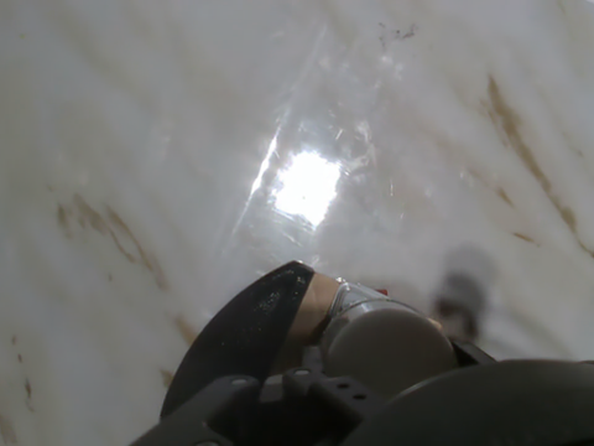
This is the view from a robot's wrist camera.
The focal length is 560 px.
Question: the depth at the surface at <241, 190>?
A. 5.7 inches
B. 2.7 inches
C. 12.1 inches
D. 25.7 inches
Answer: C

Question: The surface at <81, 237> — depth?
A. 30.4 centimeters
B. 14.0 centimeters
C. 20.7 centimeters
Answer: A

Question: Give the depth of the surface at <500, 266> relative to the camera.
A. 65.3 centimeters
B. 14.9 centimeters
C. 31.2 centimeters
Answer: C

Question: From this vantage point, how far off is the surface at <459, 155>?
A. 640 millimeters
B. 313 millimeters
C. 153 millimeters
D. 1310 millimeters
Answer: B

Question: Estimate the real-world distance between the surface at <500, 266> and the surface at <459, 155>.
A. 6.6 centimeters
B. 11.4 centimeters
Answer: A

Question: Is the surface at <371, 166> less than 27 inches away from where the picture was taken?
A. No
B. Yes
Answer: B

